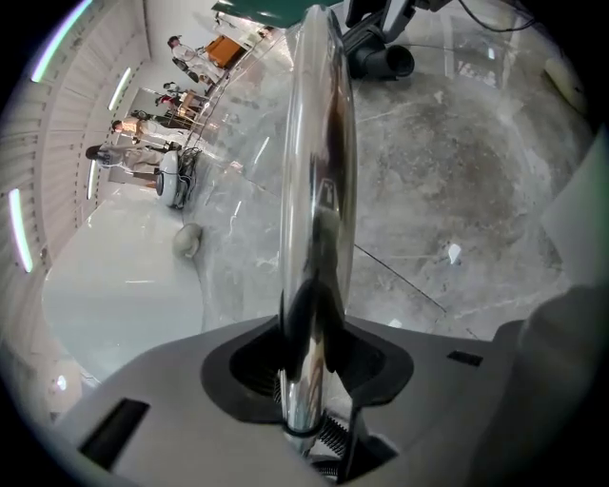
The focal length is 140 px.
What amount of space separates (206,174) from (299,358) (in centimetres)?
74.3

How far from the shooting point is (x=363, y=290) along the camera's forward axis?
5.81 inches

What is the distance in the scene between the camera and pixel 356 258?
156 millimetres

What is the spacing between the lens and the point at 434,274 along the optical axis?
0.107 m

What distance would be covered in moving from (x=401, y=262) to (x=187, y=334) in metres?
0.725

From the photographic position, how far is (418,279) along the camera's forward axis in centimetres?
11.6

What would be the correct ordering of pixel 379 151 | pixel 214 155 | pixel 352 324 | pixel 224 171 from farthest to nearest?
1. pixel 214 155
2. pixel 224 171
3. pixel 379 151
4. pixel 352 324

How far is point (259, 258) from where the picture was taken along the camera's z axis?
254 mm

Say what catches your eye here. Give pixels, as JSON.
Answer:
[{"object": "tube", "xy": [319, 171]}]

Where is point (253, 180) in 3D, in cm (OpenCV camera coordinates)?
(-10.8, -14.3, 29.1)

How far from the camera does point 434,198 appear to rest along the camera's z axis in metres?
0.110

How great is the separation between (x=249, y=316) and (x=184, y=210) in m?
0.908

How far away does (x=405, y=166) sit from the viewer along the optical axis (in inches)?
4.96

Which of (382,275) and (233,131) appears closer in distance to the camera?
(382,275)

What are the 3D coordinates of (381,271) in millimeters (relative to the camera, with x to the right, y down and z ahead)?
(82, 27, 139)

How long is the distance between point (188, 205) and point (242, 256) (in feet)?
2.322

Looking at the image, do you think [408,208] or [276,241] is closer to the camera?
[408,208]

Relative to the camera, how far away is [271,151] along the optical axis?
0.264 m
